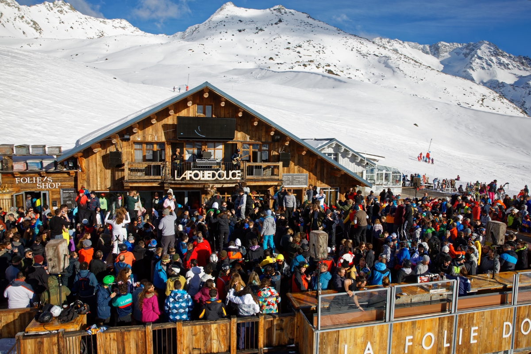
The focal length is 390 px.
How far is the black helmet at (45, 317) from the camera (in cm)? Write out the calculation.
Endpoints: (38, 317), (53, 317)
Real size ≈ 26.1 cm
Size in the image = 53 - 38 = 15 px
Distance = focal length · real size / size in the image = 390 · 26.1 / 15 = 678.6 cm
